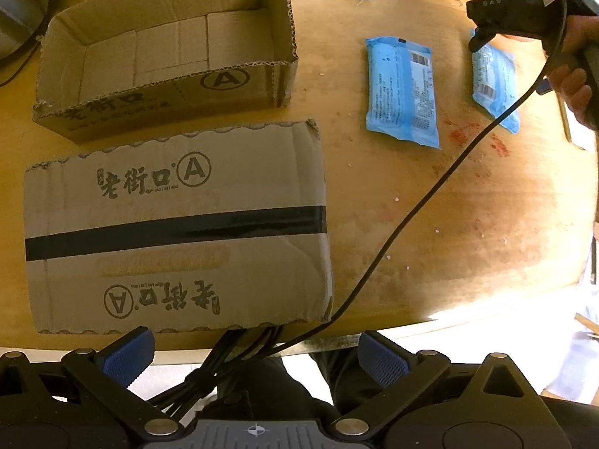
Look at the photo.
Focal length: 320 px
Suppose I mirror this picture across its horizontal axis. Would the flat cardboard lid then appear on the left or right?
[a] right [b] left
[b]
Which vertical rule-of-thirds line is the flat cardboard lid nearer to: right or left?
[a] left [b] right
[a]
